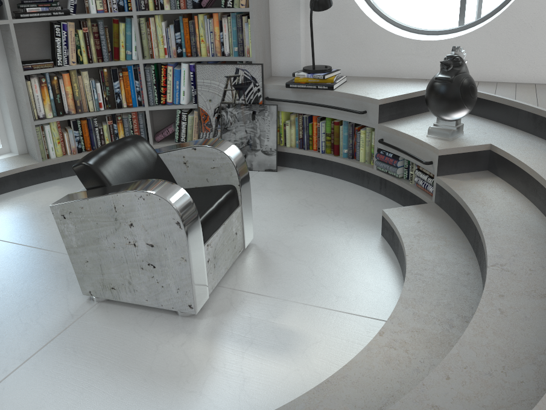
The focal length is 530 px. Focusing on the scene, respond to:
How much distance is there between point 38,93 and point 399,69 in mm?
2875

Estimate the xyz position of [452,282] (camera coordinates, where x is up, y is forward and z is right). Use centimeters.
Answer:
(-36, 251, 84)

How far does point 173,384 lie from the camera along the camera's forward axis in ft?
7.27

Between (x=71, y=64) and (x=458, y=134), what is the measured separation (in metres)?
2.99

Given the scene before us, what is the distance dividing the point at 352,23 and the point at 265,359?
2.98m

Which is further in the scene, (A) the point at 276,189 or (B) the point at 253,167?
(B) the point at 253,167

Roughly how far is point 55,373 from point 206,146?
1.35 metres

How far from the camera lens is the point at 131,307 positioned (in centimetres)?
273

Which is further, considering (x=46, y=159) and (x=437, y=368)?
(x=46, y=159)

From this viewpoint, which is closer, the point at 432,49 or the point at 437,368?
the point at 437,368

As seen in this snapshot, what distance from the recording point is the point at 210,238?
2.69 metres

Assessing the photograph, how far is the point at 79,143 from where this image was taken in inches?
177

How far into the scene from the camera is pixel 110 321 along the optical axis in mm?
2625

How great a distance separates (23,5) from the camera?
3963 mm

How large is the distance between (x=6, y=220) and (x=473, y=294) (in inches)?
121

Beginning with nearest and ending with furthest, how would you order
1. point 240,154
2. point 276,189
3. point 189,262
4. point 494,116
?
point 189,262, point 240,154, point 494,116, point 276,189

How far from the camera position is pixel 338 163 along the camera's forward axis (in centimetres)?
417

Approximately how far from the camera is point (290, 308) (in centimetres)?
267

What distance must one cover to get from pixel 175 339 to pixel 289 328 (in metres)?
0.53

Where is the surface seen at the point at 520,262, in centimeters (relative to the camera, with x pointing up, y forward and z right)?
(-25, 231, 106)

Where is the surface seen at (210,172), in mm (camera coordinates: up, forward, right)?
(185, 3027, -355)

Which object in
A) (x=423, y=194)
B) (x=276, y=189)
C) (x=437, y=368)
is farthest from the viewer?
(x=276, y=189)

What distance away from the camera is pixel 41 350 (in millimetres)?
2445
